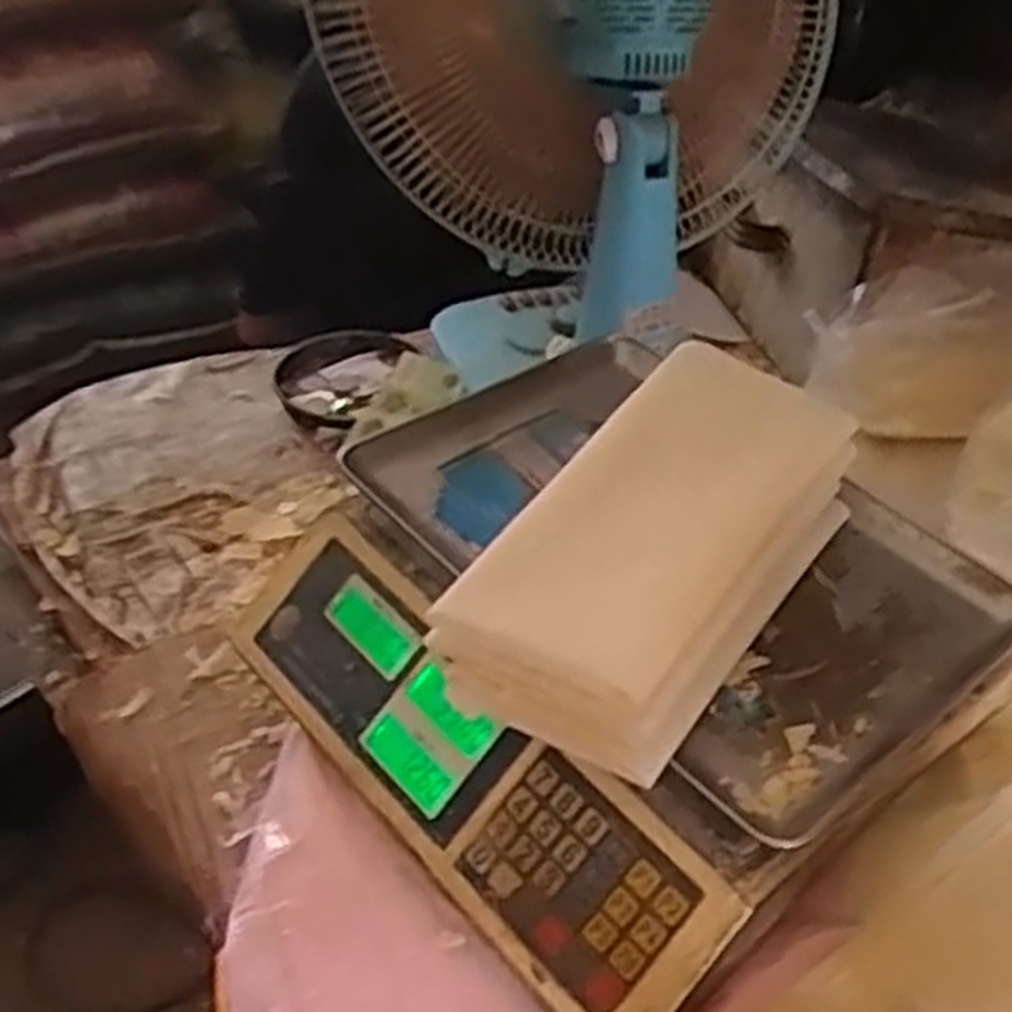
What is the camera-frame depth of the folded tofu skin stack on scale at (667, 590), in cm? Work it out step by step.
Opposite edges: (776, 376), (519, 727)
Actual size across the line of sight ≈ 22.3 cm
Size in pixels = √((776 - 519)² + (727 - 376)²) = 435 px
Focal length ≈ 1090 px
Depth = focal length · actual size / size in pixels = 1090 · 22.3 / 435 = 55.9 cm
